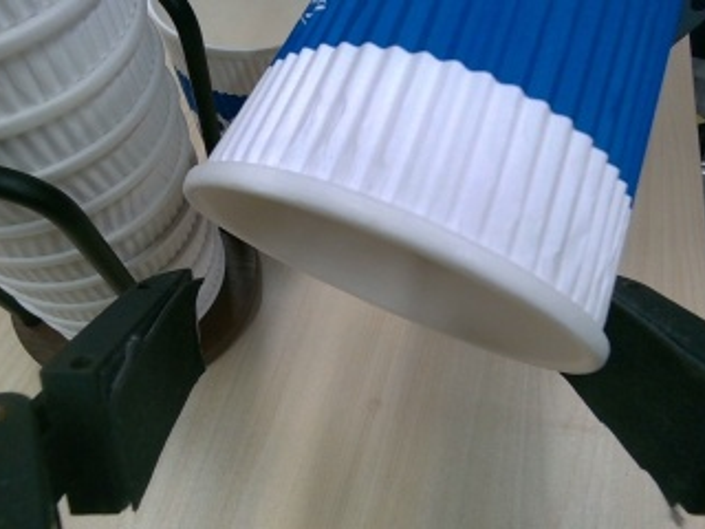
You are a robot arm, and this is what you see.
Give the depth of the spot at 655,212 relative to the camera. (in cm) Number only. 27.4
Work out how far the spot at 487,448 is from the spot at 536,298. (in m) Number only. 0.150
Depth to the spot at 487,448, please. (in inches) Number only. 7.9
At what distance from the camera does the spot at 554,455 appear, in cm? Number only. 20.1
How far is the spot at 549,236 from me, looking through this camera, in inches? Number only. 2.9
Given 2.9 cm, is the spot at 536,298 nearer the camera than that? No.
